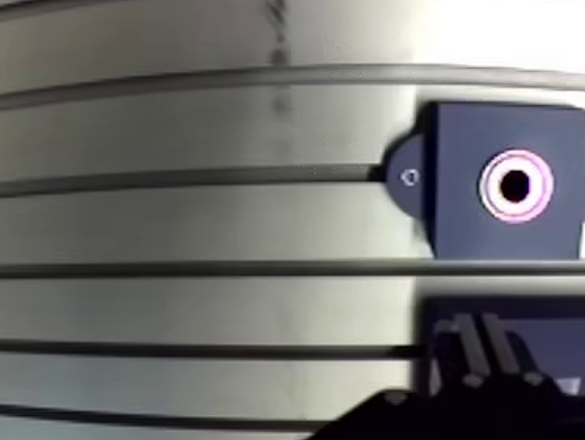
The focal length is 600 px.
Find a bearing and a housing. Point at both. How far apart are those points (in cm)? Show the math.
Bearing: at (491, 185), depth: about 27.3 cm
Housing: at (468, 135), depth: about 26.6 cm
Gap across the image: about 2.5 cm
Depth gap = 27.3 - 26.6 = 0.7 cm
Distance = sqrt(gap across the image^2 + depth gap^2) = sqrt(2.5^2 + 0.7^2) = 2.6 cm
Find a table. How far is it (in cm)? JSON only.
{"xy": [100, 143], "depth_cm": 28.7}
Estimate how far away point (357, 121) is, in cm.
28.7
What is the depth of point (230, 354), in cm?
33.6
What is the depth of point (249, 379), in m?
0.34
